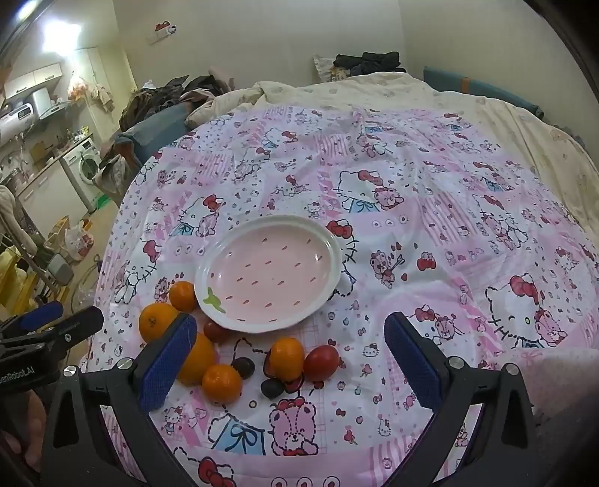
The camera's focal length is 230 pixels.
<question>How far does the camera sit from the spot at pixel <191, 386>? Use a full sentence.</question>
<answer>The distance from the camera to the spot at pixel <191, 386> comes out to 21.6 cm.</answer>
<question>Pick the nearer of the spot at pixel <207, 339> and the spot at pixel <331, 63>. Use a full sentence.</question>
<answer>Between the spot at pixel <207, 339> and the spot at pixel <331, 63>, the one that comes first in depth is the spot at pixel <207, 339>.</answer>
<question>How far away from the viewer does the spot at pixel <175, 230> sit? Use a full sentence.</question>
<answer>The image puts the spot at pixel <175, 230> at a depth of 40.0 cm.</answer>
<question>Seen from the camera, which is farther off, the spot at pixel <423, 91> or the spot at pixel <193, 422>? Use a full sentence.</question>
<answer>Given the spot at pixel <423, 91> and the spot at pixel <193, 422>, the farther one from the lens is the spot at pixel <423, 91>.</answer>
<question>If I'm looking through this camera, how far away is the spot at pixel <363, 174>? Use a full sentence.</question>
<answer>The spot at pixel <363, 174> is at a depth of 42.9 cm.</answer>
